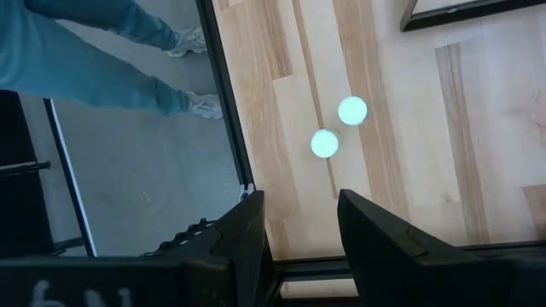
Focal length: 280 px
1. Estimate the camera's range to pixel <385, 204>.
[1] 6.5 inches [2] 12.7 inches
[2] 12.7 inches
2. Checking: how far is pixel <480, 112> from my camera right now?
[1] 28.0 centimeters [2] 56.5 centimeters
[1] 28.0 centimeters
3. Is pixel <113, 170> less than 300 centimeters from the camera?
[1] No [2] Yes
[2] Yes
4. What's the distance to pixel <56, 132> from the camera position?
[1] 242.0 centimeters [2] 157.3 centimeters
[2] 157.3 centimeters
